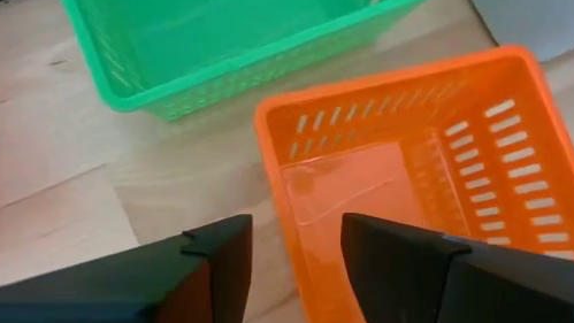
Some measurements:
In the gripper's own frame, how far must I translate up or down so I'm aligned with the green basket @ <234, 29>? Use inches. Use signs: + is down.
-2.3
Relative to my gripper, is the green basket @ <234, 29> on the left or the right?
left
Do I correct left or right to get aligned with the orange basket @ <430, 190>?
right
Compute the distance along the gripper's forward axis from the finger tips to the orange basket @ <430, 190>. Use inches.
3.0
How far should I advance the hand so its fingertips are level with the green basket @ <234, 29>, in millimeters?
109
